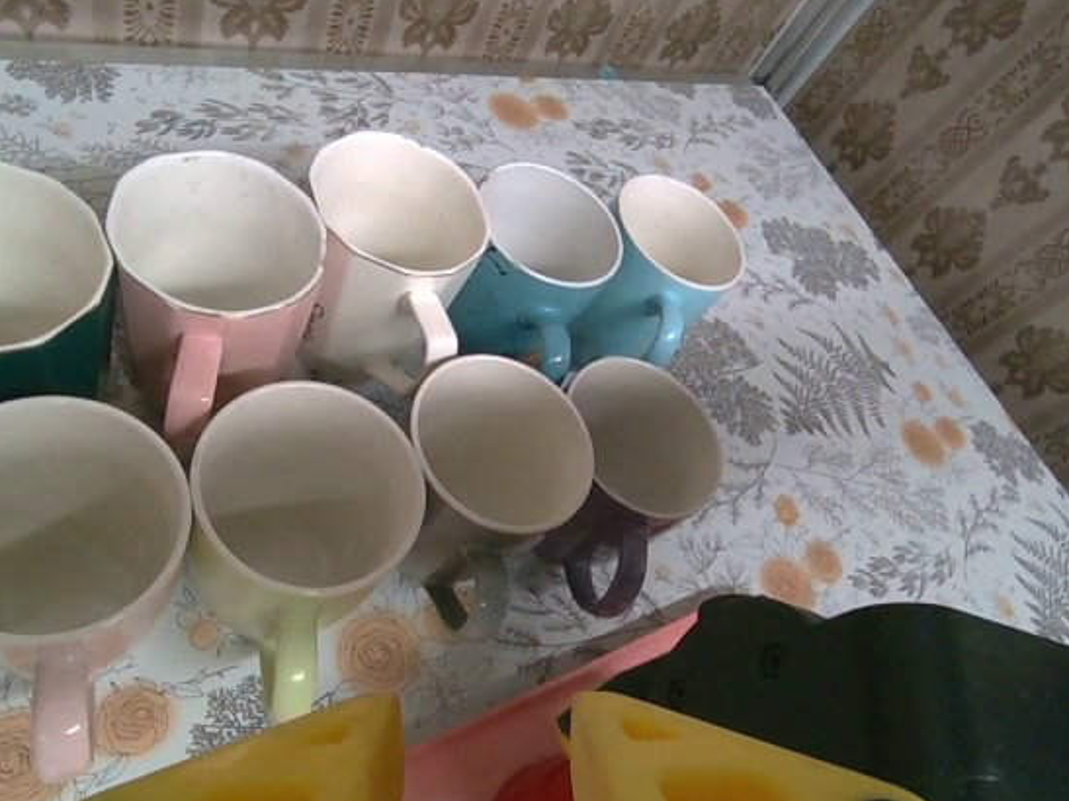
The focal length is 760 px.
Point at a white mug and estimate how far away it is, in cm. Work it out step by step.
Position in the image: (399, 208)
Opposite edges: (389, 385), (402, 137)
Apparent size = √((402 - 389)² + (385 - 137)²) = 248 px
Real size ≈ 11.6 cm
Distance = focal length × real size / apparent size = 760 × 11.6 / 248 = 35.5 cm
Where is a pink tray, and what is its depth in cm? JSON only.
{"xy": [456, 770], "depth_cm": 33.5}
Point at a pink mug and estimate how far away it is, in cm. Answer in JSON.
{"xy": [217, 241], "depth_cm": 32.4}
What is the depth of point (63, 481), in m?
0.271
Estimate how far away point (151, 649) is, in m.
0.317
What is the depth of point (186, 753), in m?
0.304
